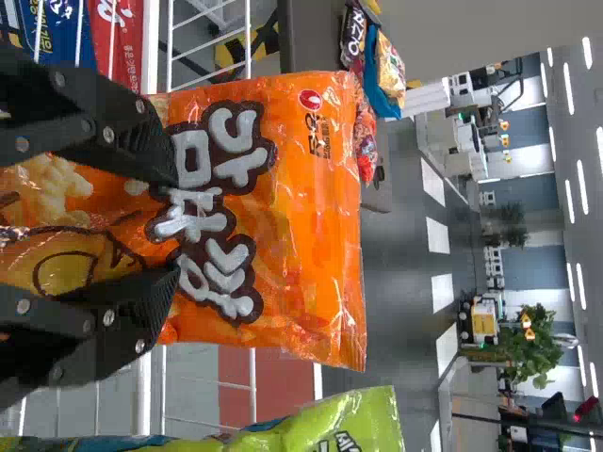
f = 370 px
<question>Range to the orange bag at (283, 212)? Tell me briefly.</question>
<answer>16.5 cm or so.</answer>
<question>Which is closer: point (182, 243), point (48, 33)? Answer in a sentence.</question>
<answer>Point (182, 243) is nearer the lens.</answer>
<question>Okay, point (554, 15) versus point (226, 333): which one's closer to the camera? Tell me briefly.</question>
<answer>Closer: point (226, 333)</answer>
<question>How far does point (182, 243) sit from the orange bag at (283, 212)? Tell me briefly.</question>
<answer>Close to 5.0 cm.</answer>
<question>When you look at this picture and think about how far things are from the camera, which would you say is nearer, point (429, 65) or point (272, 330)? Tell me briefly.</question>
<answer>Should be point (272, 330).</answer>
